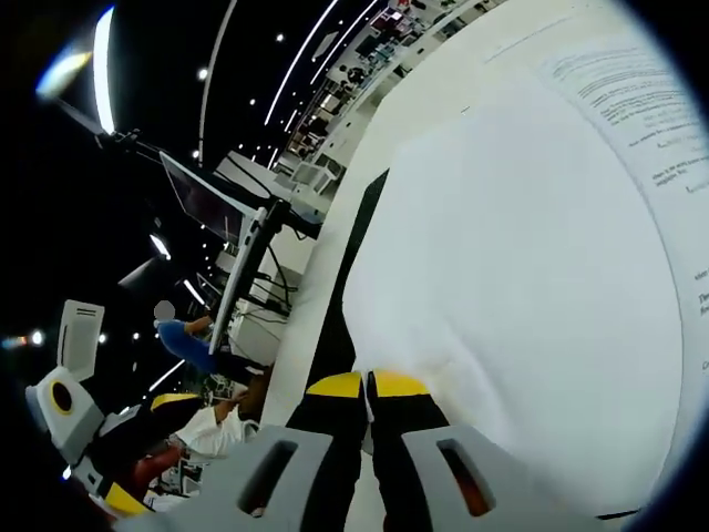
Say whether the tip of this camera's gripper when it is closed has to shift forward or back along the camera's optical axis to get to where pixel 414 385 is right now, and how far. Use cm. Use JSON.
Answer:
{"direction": "back", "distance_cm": 3.3}

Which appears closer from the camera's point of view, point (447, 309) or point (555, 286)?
point (555, 286)

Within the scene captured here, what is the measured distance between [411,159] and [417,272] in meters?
0.158

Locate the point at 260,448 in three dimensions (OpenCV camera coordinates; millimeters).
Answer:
(-29, 50, 47)

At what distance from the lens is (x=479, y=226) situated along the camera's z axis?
12.7 cm

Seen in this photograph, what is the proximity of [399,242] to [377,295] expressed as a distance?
49 millimetres

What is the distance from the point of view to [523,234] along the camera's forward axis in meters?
0.097

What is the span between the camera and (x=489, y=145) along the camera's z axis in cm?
14.1

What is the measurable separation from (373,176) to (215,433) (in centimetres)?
136.2

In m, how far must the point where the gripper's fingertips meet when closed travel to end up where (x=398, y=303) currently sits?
0.058

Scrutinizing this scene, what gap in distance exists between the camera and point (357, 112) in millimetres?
2103

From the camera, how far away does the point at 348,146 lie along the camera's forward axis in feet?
7.869

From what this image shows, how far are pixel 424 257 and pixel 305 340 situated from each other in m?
0.210

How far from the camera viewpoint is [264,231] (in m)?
0.378

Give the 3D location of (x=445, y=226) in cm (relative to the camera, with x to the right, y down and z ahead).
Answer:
(5.7, -3.1, 15.4)

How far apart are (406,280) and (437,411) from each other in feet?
0.339

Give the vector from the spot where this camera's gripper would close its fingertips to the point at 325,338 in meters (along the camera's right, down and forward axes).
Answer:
(-0.046, 0.012, 0.122)

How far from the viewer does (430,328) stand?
0.129 metres

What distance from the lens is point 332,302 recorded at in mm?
273

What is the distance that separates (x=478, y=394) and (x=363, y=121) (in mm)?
2587

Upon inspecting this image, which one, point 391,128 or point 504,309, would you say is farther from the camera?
point 391,128

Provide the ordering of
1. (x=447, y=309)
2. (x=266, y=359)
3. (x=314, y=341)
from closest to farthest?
1. (x=447, y=309)
2. (x=314, y=341)
3. (x=266, y=359)

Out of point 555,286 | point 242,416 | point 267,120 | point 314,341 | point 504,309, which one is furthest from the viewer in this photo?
point 267,120

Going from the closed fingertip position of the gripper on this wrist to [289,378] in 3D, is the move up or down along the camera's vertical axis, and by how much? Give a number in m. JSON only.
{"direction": "down", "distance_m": 0.086}

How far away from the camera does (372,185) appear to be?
341mm

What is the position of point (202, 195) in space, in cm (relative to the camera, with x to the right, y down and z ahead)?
(-31.4, -14.8, 36.0)

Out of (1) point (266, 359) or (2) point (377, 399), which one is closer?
(2) point (377, 399)
